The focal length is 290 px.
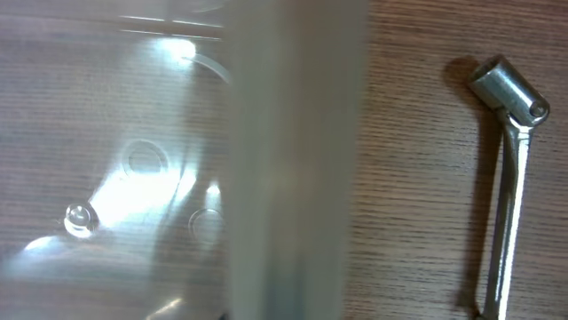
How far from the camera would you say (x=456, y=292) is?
0.149 meters

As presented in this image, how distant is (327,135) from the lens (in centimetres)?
13.3

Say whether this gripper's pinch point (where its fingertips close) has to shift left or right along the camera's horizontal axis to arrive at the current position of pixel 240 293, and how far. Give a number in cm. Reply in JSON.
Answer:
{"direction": "left", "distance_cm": 2.1}

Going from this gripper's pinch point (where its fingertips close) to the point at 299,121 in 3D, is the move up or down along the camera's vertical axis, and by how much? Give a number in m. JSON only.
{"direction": "up", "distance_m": 0.052}

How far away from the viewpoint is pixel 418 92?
0.435 ft

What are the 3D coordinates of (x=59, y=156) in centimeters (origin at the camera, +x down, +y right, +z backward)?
(-0.2, -10.6, -13.4)

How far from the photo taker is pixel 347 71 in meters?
0.129

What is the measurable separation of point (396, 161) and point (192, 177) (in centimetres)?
9.7

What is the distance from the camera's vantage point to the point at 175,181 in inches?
5.27

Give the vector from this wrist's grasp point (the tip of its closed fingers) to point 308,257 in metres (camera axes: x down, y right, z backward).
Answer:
(0.014, 0.013, -0.047)

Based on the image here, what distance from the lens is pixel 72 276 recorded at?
0.143 m

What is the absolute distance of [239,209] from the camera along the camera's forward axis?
0.137 meters

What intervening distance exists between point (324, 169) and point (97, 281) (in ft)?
0.417

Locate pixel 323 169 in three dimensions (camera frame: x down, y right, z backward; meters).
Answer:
(0.004, 0.018, -0.136)

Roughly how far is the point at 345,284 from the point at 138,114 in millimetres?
130

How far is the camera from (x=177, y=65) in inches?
4.96

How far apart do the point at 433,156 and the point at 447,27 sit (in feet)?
0.192

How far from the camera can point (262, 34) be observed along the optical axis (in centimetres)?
12.5

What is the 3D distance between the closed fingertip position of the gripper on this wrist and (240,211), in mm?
48

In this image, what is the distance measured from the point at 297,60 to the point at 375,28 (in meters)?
0.038

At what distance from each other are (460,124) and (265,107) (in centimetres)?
9.2

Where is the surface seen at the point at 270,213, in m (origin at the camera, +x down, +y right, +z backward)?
(0.025, -0.007, -0.139)
